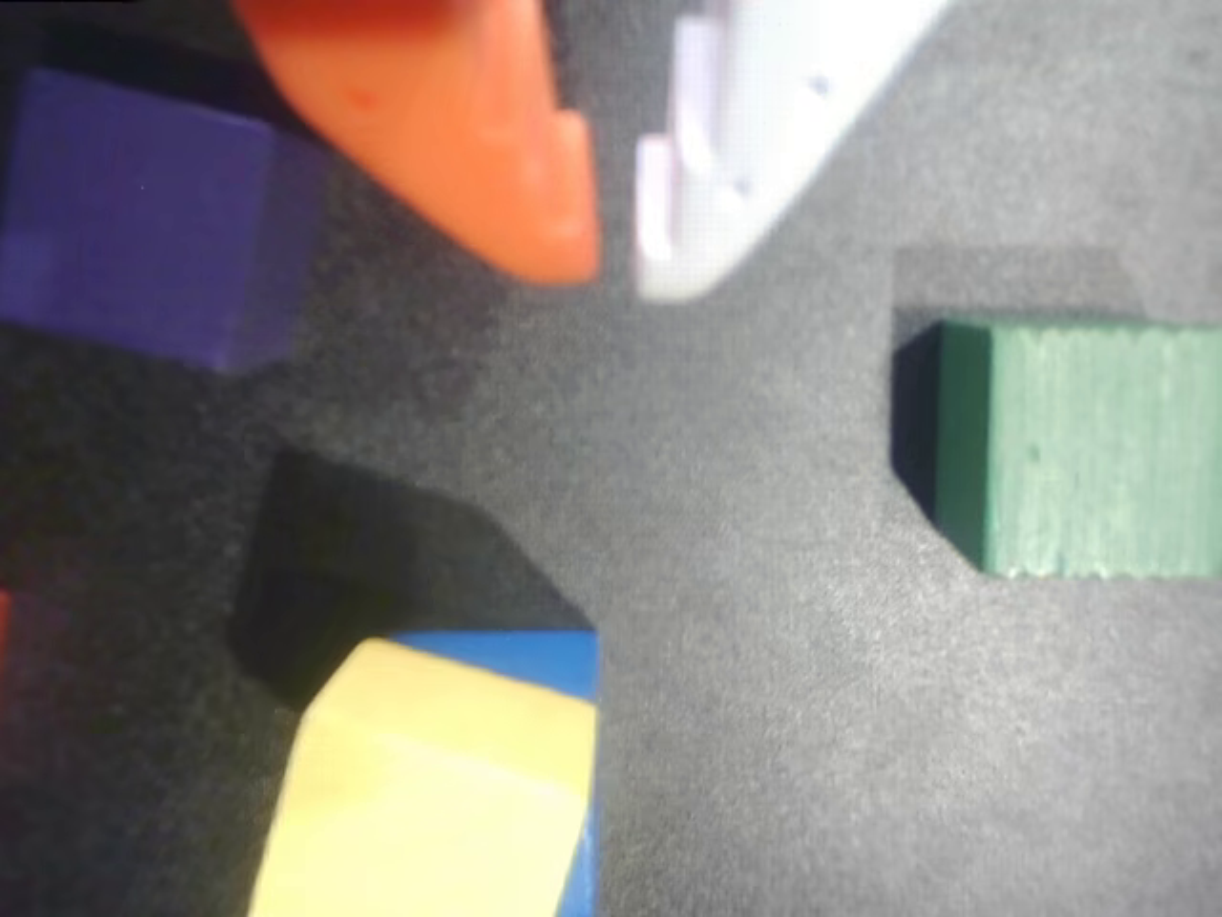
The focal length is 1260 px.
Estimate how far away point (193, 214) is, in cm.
12.5
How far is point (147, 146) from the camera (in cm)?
12.3
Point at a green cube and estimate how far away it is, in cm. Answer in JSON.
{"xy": [1079, 428], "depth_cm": 12.5}
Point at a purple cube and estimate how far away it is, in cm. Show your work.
Location: (163, 218)
Edges: (125, 347), (182, 101)
Span in the image = √((182 - 125)² + (347 - 101)²) = 253 px
Actual span ≈ 2.6 cm
Depth = focal length · actual span / span in the image = 1260 · 2.6 / 253 = 12.9 cm
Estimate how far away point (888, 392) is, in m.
0.146
